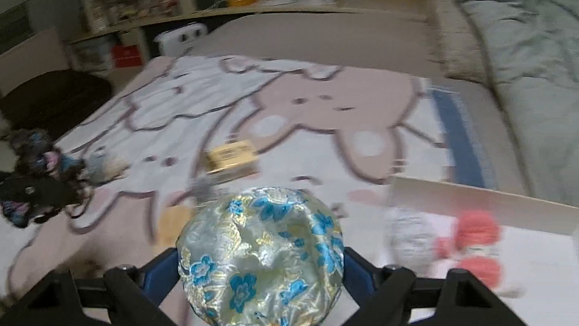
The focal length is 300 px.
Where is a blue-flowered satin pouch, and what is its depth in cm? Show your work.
Location: (260, 255)
Endpoints: (179, 260), (343, 260)
Size in pixels = 343 - 179 = 164 px
Real size ≈ 6.8 cm
Distance from the camera = focal length × real size / size in pixels = 300 × 6.8 / 164 = 12.4 cm
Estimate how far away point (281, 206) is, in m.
0.130
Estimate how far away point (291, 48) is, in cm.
78.7
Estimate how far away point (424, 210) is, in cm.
33.3
